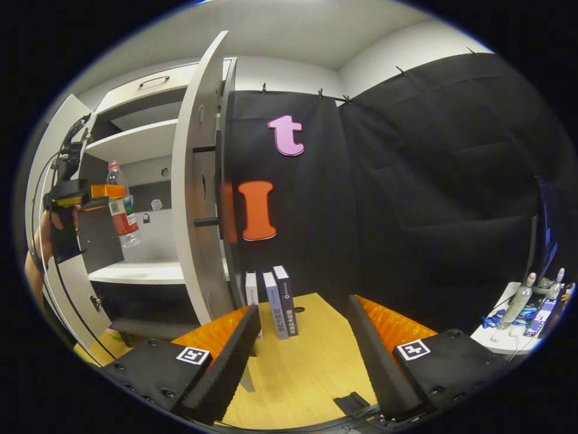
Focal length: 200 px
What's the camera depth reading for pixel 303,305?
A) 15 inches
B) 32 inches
B) 32 inches
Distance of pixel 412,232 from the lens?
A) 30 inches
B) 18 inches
A) 30 inches
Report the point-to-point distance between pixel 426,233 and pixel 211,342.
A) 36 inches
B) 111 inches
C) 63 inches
A) 36 inches
